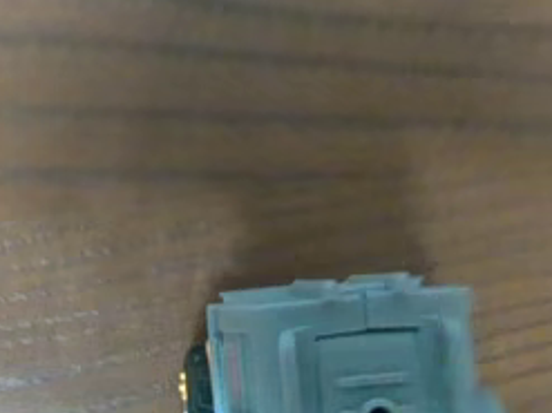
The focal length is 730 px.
Relative to the camera, the point at (452, 242) sits at a depth of 0.197m.
The distance between the camera and the point at (401, 380) comes out to 0.122m.
From the look of it, the point at (336, 208) is 0.194m from the camera.
From where the picture was taken, the point at (23, 152) is about 0.184m away.
